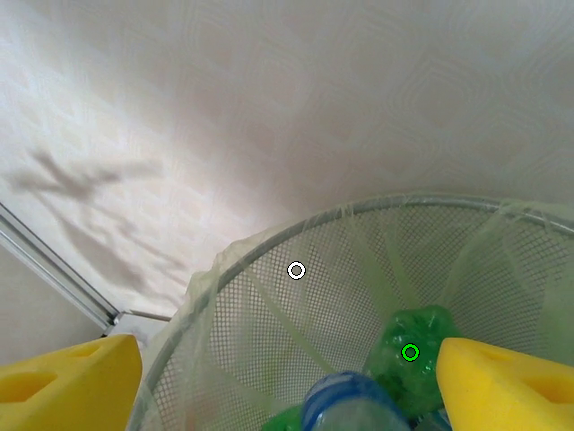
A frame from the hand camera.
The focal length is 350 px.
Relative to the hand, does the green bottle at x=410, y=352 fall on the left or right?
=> right
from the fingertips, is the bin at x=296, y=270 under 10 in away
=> Yes
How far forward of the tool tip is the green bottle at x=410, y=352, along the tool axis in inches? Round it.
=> 4
